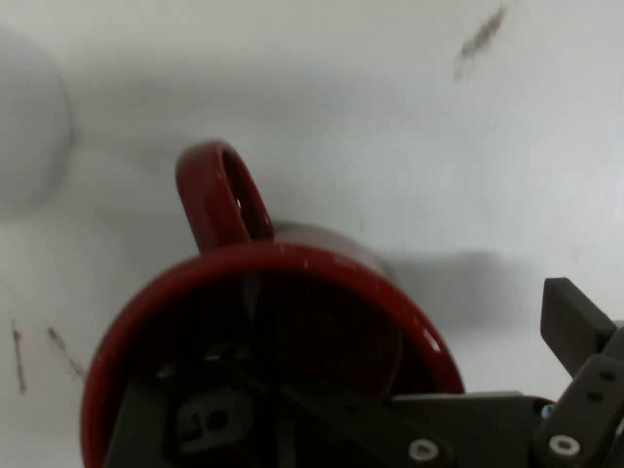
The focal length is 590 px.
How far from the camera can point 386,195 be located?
0.22 meters

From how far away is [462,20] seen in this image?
21.4cm

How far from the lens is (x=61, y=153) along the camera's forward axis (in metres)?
0.22

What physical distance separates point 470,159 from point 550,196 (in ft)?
0.11

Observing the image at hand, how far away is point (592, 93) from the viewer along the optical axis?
21.6cm

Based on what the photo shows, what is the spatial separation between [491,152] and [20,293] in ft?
0.62

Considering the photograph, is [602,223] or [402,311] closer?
[402,311]

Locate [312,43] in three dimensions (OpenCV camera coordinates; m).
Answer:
(0.000, -0.070, 0.217)

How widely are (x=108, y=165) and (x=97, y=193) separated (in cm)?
1.2

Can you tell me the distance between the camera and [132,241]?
22.8cm

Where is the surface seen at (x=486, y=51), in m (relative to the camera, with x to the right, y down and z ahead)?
(0.063, -0.066, 0.215)

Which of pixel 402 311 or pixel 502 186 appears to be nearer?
pixel 402 311

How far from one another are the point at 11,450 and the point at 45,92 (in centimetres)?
14.4

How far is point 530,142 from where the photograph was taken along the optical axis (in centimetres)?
22.0

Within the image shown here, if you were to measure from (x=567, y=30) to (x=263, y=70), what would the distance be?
11.1 centimetres

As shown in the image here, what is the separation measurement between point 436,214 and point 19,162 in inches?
6.12

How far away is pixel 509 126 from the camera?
0.22 meters

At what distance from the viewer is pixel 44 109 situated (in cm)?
21.8

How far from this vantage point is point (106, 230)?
228 millimetres

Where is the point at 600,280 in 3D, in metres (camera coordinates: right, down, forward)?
(0.109, 0.018, 0.225)
